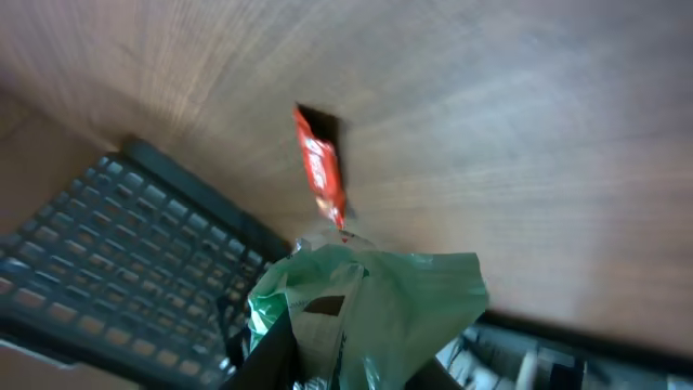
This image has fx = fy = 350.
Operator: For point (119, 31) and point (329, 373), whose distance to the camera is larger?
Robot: Point (119, 31) is farther.
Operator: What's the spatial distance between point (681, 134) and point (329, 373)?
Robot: That's roughly 13.8 centimetres.
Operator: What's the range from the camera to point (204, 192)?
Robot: Its depth is about 53.8 centimetres.
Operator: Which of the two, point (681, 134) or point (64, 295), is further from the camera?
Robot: It's point (64, 295).
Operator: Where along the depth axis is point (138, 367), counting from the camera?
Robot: Estimated at 45.1 centimetres.
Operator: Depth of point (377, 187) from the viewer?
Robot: Estimated at 26.2 centimetres.
